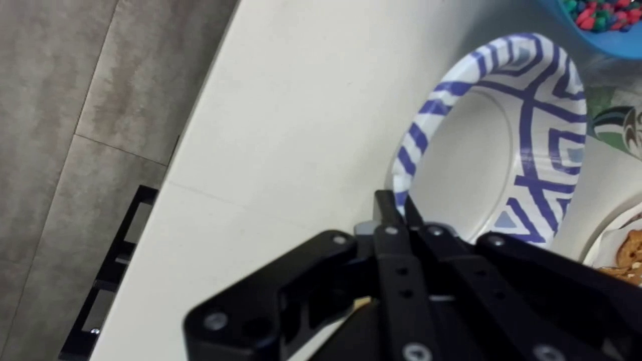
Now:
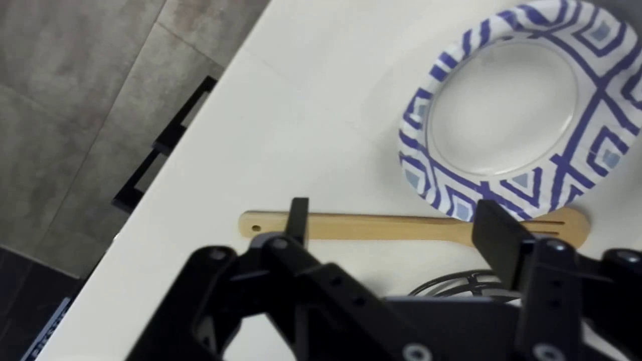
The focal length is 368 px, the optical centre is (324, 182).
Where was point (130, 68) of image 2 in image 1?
[56, 187]
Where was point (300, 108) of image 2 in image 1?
[242, 219]
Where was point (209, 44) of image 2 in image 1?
[136, 142]
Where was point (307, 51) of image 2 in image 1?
[235, 168]
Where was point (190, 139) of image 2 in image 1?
[134, 280]
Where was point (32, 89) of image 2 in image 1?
out of view
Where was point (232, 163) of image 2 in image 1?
[186, 290]
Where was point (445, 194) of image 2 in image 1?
hidden
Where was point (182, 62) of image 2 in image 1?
[112, 167]
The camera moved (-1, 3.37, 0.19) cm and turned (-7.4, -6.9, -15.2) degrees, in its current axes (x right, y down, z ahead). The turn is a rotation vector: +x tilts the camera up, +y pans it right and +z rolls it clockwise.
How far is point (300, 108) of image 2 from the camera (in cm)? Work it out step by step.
Match in image 1: (242, 219)
Lens distortion: small
With the camera's turn undone = (242, 219) rotated by (7.4, 6.9, 15.2) degrees = (287, 155)
Shift in y = 155 - 108 = 47 px
Pixels from centre = 155 - 182 = -27 px
Depth = (focal length * move down - pixels from centre * move ahead) / shift = (368 * 3.37 - (-27) * 0.19) / 47 = (1240.16 - (-5.13)) / 47 = 1245.29 / 47 = 26.5 cm
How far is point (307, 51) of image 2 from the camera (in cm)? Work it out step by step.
Match in image 1: (235, 168)
Lens distortion: small
With the camera's turn undone = (235, 168) rotated by (7.4, 6.9, 15.2) degrees = (292, 104)
Shift in y = 104 - 51 = 53 px
Pixels from centre = 104 - 182 = -78 px
Depth = (focal length * move down - pixels from centre * move ahead) / shift = (368 * 3.37 - (-78) * 0.19) / 53 = (1240.16 - (-14.82)) / 53 = 1254.98 / 53 = 23.7 cm
